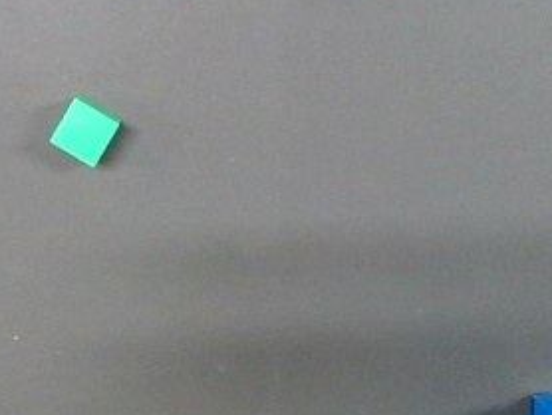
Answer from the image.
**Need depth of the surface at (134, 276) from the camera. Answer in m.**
0.568 m

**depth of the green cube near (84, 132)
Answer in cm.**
52.6 cm

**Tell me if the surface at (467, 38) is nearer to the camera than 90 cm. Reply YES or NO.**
YES

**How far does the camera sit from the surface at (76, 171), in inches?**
21.5 in

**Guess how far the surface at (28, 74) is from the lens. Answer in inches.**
20.8 in

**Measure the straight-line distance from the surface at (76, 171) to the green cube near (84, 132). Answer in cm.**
3.6 cm

